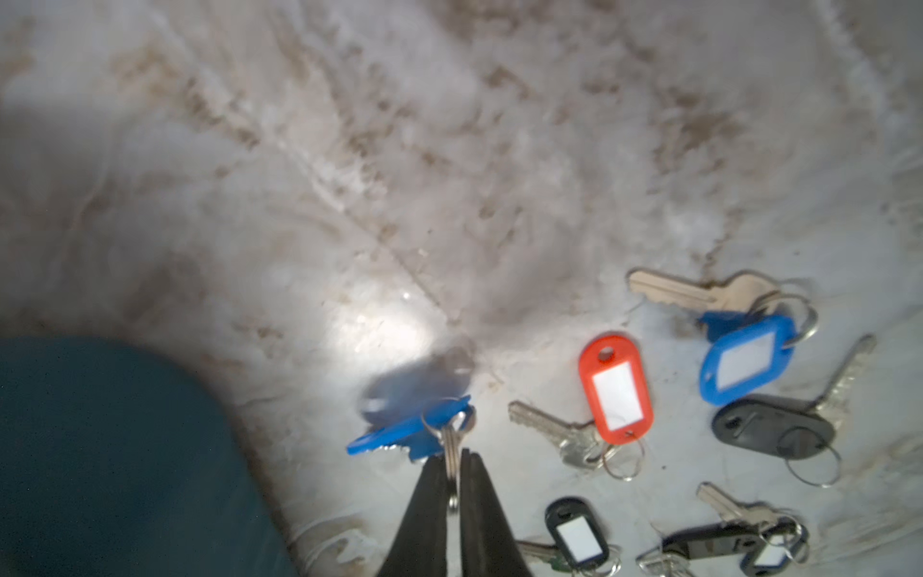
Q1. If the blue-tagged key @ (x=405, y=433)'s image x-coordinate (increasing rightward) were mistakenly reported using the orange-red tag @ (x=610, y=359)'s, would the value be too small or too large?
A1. Too large.

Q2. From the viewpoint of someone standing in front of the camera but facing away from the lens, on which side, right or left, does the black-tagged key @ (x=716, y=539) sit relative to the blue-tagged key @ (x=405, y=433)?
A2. Right.

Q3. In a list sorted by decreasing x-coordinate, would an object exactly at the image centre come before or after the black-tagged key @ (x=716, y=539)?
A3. After.

